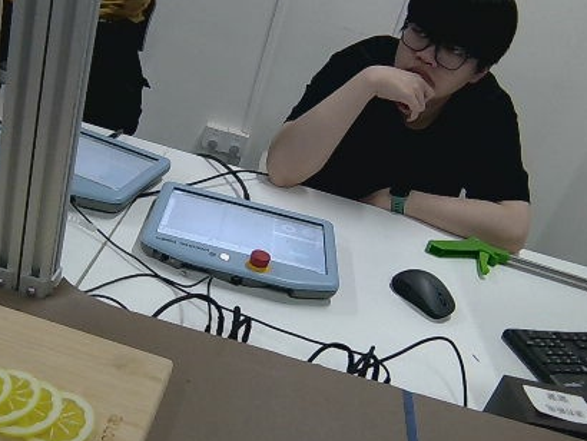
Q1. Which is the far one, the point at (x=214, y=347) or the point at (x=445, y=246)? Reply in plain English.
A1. The point at (x=445, y=246) sits farther back.

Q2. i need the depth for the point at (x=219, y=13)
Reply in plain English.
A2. About 2.37 m from the camera.

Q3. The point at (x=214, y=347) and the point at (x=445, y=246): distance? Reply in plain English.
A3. It's about 0.68 m.

